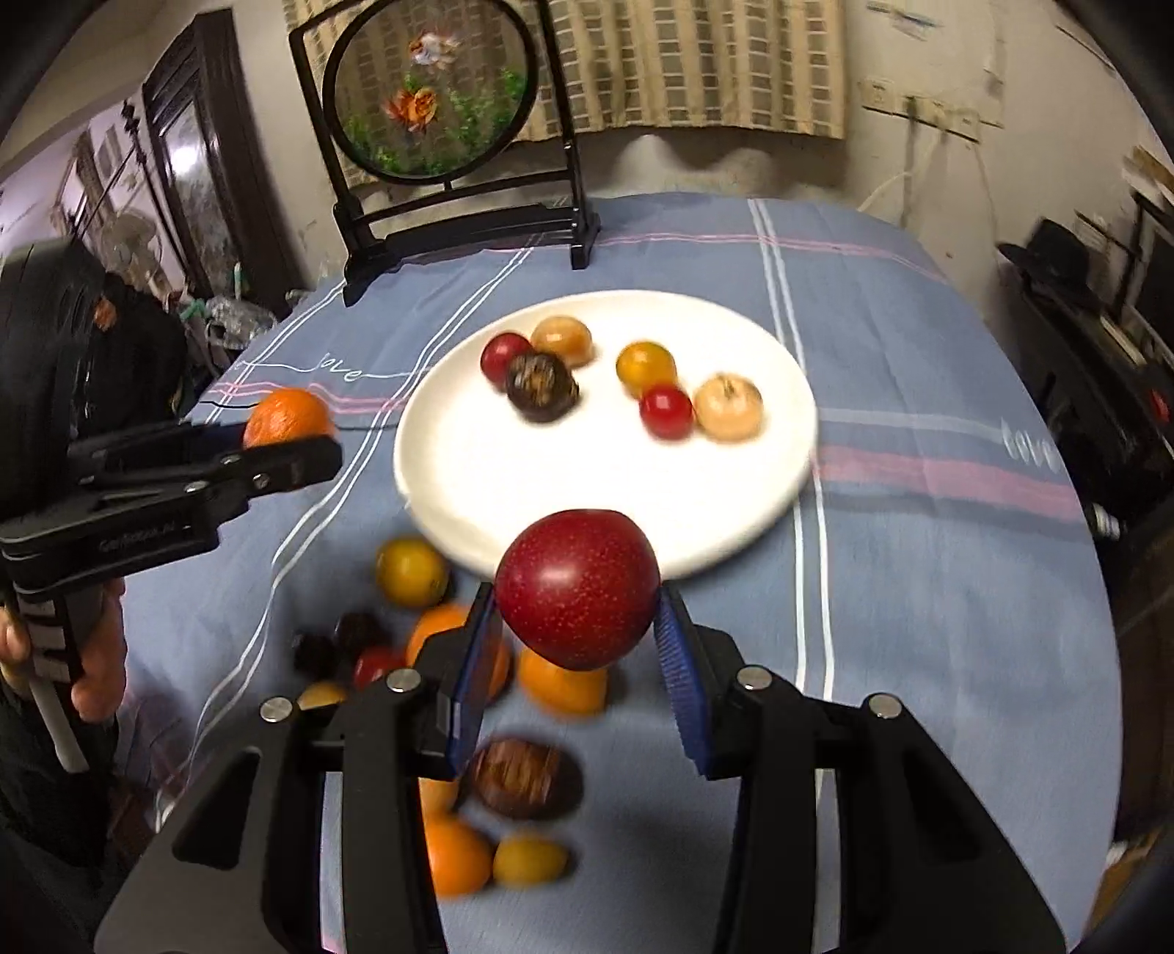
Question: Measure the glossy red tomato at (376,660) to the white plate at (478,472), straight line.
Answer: The distance from the glossy red tomato at (376,660) to the white plate at (478,472) is 13.3 cm.

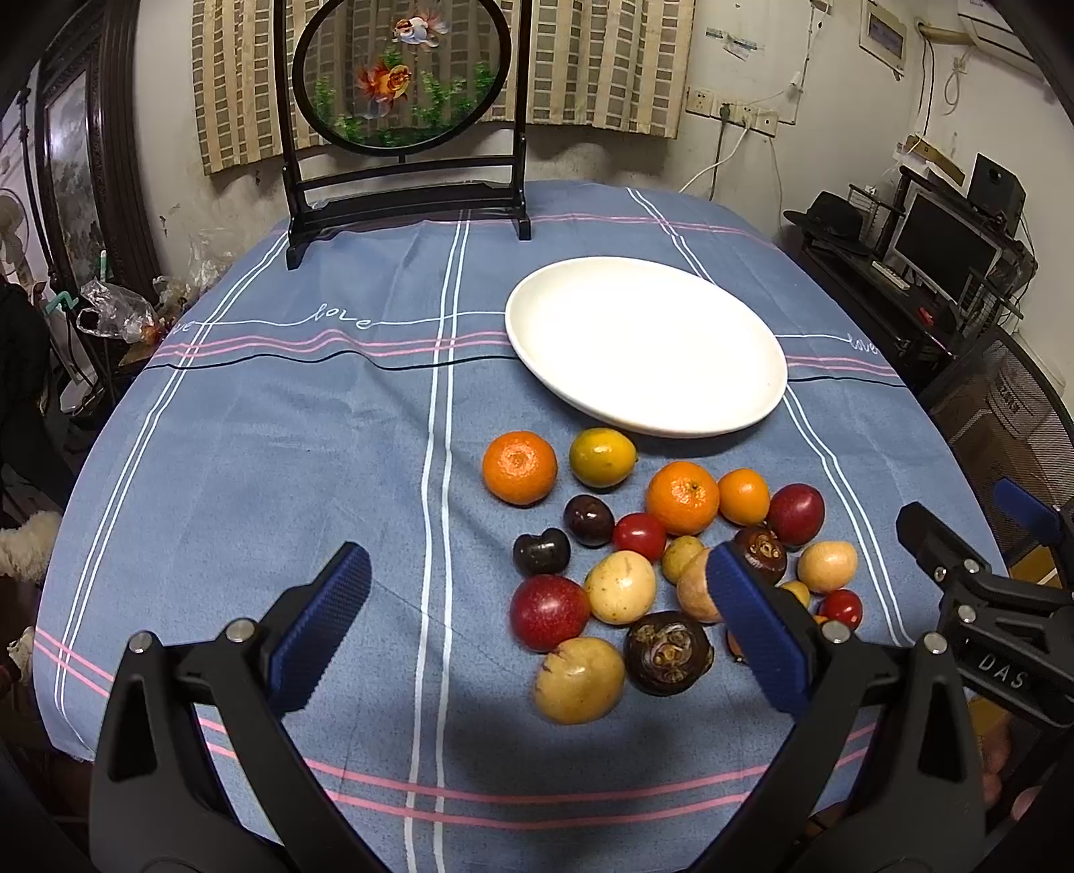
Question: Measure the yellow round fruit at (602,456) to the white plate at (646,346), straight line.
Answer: The distance from the yellow round fruit at (602,456) to the white plate at (646,346) is 16.0 cm.

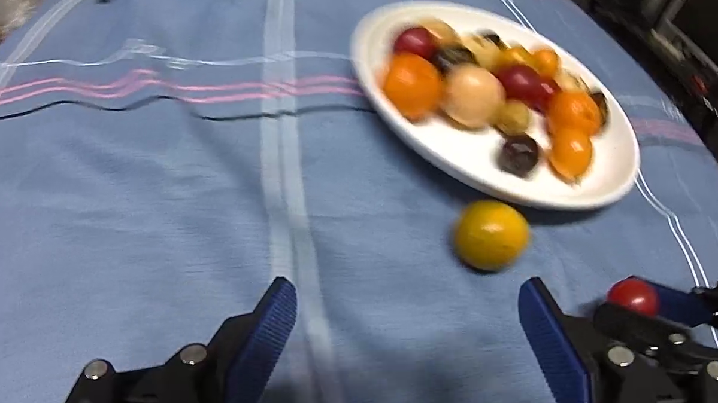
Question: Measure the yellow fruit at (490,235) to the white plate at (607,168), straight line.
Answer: The distance from the yellow fruit at (490,235) to the white plate at (607,168) is 16.0 cm.

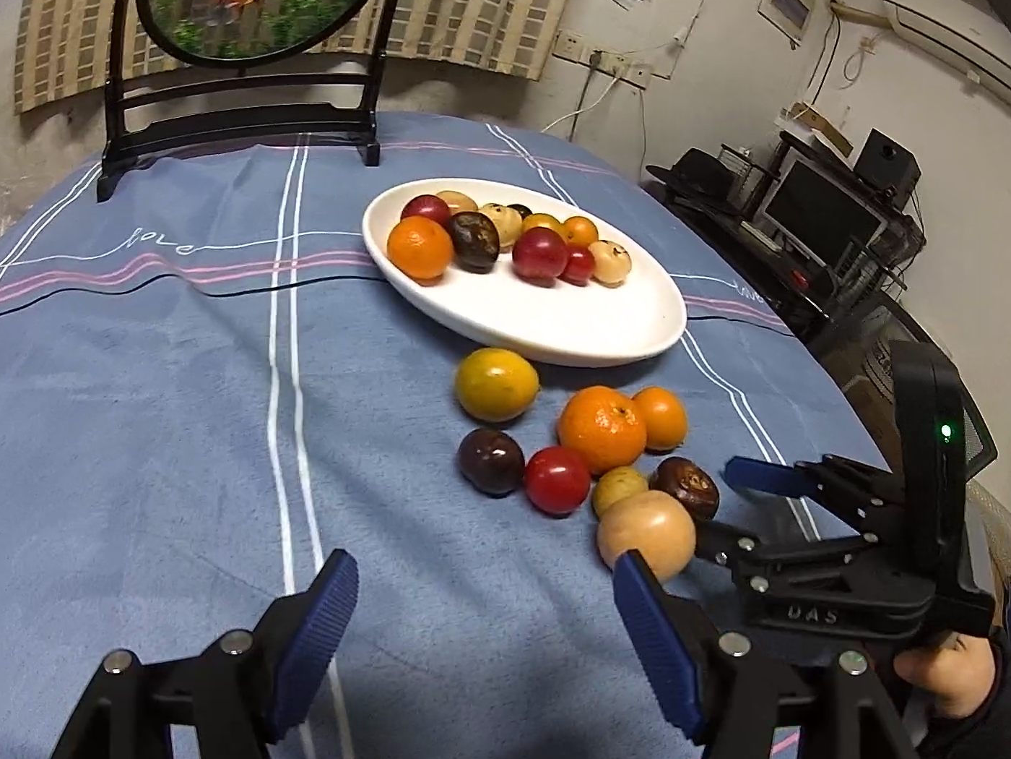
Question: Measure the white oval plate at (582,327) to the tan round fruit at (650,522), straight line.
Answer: The distance from the white oval plate at (582,327) to the tan round fruit at (650,522) is 17.6 cm.

